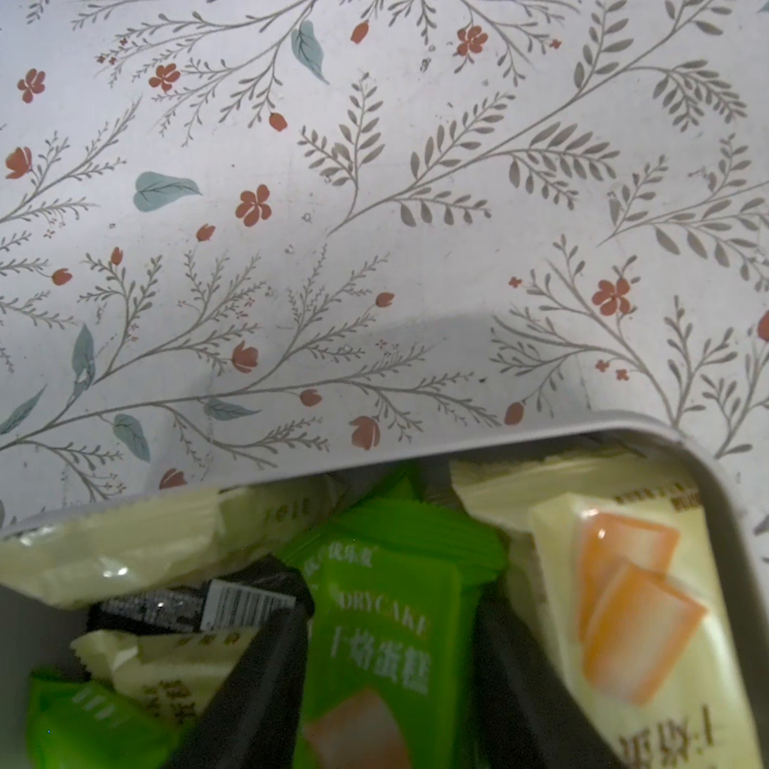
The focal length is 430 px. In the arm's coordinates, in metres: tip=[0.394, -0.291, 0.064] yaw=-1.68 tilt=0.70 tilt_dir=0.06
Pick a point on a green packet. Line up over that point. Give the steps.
Green packet: at (384, 673)
Spot straight below the gripper: (383, 628)
Offset right in the picture ≈ 0.002 m
Offset up in the picture ≈ -0.004 m
Picture right, in the arm's axes = (cos(yaw), sin(yaw)) = (cos(-1.68), sin(-1.68)) = (-0.109, -0.994)
Picture up, in the arm's axes = (-sin(yaw), cos(yaw)) = (0.994, -0.109)
Move = offset right · picture right + offset up · picture up = 0.002 · (-0.109, -0.994) + (-0.004) · (0.994, -0.109) = (-0.004, -0.002) m
Goal = tip + move = (0.394, -0.291) + (-0.004, -0.002) = (0.390, -0.293) m
Length of the move = √((-0.004)² + (-0.002)²) = 0.004 m
Lined up before moving (within 0.02 m)? 0.004 < 0.02, so yes
